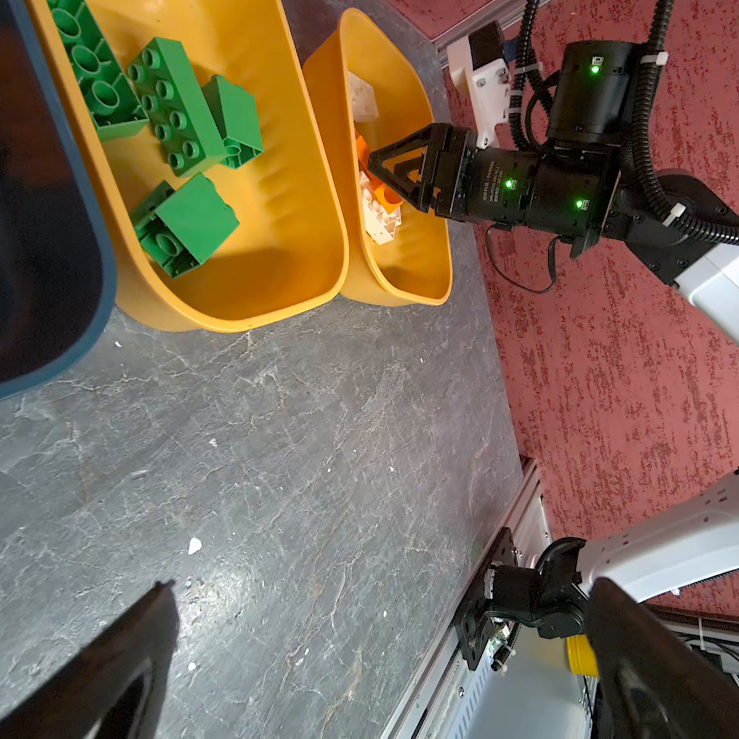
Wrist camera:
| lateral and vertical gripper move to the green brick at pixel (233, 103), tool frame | 10.0 centimeters to the left, then 11.0 centimeters up |
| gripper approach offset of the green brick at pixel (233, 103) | 26.2 centimeters |
